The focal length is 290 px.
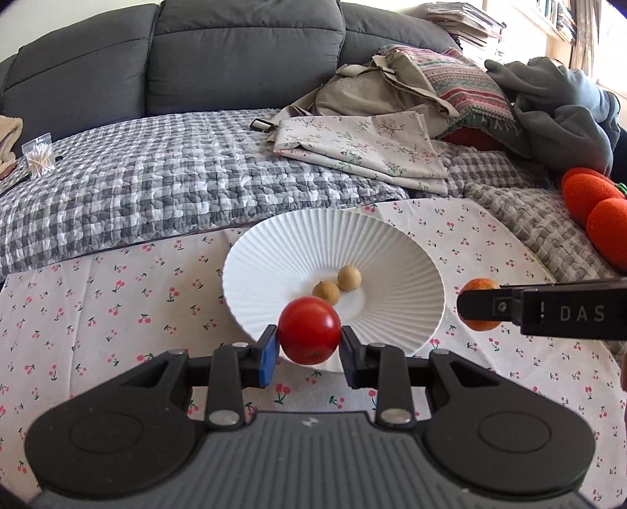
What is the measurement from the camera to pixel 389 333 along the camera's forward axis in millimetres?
244

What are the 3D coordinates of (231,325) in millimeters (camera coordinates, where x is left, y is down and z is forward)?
(74, 59, 265)

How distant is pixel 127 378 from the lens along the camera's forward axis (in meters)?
0.071

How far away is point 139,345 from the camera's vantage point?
238 millimetres

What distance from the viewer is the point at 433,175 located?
46.0 centimetres

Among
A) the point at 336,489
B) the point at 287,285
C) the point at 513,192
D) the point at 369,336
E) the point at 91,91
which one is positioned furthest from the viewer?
the point at 91,91

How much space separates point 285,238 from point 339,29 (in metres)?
0.813

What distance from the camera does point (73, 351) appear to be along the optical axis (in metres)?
0.216

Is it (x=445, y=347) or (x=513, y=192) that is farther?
(x=513, y=192)

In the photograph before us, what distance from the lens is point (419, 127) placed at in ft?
1.718

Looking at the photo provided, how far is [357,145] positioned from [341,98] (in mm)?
227

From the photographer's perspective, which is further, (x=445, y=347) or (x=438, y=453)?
(x=445, y=347)

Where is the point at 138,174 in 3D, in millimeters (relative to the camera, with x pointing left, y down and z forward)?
(249, -129, 360)

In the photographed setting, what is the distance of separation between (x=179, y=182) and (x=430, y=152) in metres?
0.439

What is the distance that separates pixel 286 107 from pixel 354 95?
0.175 metres

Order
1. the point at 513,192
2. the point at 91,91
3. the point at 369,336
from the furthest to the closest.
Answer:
the point at 91,91
the point at 513,192
the point at 369,336

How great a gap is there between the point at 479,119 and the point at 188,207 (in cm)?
64.5

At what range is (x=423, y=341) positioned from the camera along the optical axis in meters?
0.219

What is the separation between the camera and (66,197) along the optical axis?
1.021 feet

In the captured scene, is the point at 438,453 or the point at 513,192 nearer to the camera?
the point at 438,453

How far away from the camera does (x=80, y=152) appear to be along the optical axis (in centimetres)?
45.6

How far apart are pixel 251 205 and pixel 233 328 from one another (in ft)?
0.591

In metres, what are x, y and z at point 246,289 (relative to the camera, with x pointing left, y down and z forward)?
(0.058, 0.024, 0.264)
